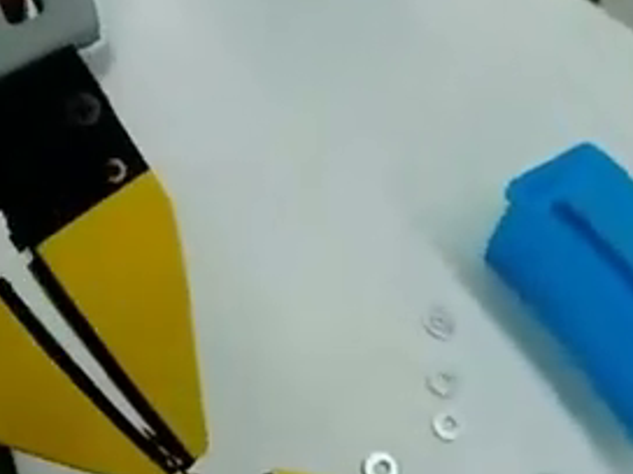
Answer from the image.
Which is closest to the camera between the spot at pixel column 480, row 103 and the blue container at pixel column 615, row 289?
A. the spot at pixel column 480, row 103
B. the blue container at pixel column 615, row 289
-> B.
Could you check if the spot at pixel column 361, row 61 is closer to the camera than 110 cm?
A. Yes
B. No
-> A.
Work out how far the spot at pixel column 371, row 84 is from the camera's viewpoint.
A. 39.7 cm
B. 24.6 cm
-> A.
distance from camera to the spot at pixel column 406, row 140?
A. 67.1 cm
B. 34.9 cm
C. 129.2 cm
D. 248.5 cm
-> B.
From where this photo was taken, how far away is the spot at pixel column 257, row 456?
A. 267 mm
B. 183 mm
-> B.
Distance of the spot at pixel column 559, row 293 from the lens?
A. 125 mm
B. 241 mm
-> B.
